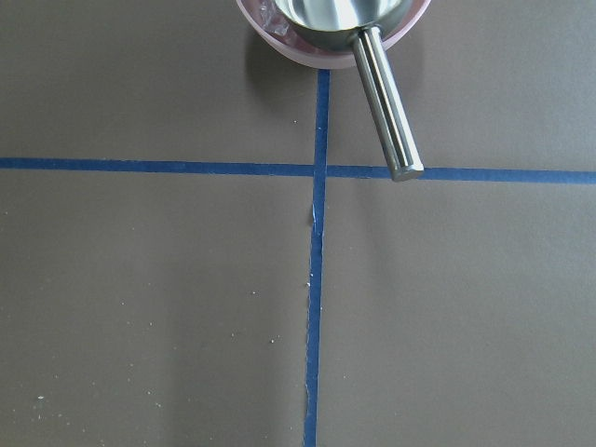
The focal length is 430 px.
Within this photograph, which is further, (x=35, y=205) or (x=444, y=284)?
(x=35, y=205)

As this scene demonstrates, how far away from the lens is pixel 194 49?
0.374 metres

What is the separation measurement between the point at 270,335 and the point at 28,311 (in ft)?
0.697

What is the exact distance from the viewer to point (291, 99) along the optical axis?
367mm

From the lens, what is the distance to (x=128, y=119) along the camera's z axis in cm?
37.5

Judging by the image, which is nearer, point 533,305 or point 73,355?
point 533,305

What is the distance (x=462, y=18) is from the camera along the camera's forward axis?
36.1 cm

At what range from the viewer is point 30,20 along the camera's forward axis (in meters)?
0.385

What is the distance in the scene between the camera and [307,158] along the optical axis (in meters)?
0.363

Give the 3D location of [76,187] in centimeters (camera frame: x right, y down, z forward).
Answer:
(-19.4, -3.0, 37.5)

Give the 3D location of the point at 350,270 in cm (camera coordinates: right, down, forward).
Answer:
(4.3, 4.0, 35.7)

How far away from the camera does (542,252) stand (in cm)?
34.8

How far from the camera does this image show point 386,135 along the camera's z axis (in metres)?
0.252

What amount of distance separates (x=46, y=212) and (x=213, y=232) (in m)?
0.150

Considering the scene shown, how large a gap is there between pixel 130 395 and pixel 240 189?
0.197 m

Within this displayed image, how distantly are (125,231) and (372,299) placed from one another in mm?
218

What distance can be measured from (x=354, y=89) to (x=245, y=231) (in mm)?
151

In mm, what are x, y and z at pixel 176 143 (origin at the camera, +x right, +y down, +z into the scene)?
(-106, -68, 371)

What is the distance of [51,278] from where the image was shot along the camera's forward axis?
1.224 ft

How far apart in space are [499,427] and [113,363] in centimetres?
32.2

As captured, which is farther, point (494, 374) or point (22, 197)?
point (22, 197)
